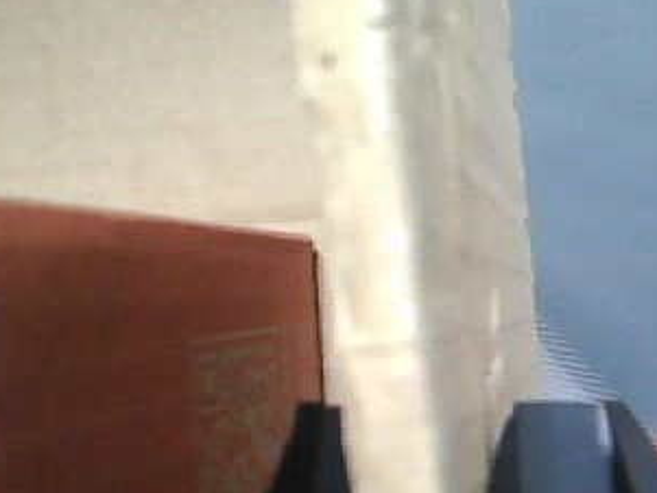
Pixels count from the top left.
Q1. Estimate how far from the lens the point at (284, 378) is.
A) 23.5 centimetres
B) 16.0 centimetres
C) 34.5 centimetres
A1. A)

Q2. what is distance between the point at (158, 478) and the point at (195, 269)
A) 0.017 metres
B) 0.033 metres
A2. B)

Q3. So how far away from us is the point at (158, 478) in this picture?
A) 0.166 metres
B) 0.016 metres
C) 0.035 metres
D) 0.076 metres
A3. A)

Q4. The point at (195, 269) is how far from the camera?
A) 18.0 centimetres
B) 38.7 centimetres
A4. A)

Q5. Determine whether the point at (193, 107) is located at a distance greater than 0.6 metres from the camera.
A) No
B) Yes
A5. A)

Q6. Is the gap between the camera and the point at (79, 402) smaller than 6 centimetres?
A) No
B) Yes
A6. A)

